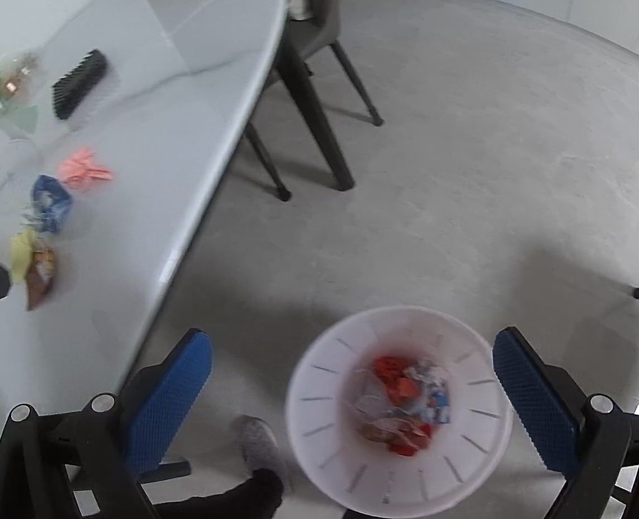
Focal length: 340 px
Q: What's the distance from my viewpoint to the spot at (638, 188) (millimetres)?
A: about 798 millimetres
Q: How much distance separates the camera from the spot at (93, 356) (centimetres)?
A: about 19.8 centimetres
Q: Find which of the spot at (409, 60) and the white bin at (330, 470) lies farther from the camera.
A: the spot at (409, 60)
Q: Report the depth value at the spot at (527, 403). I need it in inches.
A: about 3.0 inches
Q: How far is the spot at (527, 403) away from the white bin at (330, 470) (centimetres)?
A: about 37.0 centimetres
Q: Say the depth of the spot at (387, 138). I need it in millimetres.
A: about 1092 millimetres
